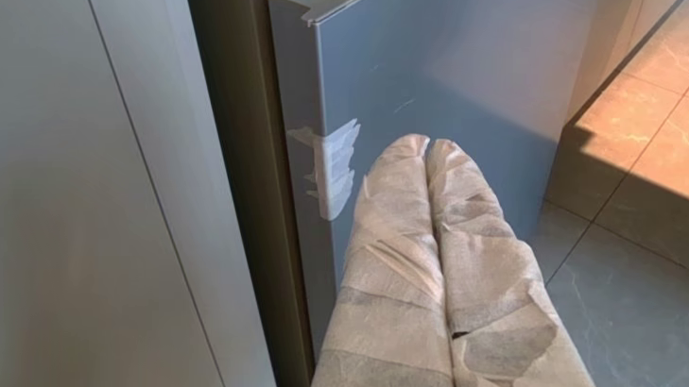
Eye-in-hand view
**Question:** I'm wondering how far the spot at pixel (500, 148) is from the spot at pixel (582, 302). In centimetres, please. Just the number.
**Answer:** 52.2

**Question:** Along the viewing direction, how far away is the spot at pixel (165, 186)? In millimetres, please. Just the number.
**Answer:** 489

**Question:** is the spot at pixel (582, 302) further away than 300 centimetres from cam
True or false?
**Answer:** false

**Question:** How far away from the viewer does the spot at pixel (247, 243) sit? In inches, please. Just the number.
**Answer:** 26.2

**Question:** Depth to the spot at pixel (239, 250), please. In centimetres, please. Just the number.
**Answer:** 60.6

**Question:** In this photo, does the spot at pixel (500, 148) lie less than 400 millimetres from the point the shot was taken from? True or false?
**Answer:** false

